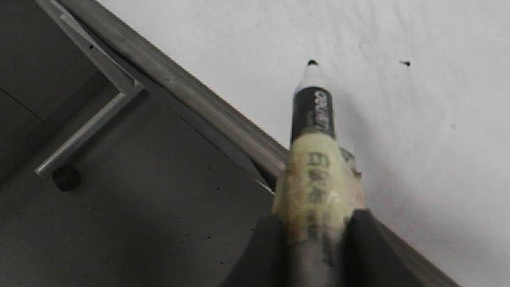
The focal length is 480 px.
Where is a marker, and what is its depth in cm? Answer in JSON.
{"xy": [318, 191], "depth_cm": 11.8}
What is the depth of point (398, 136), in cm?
23.5
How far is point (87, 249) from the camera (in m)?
1.156
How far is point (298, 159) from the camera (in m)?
0.131
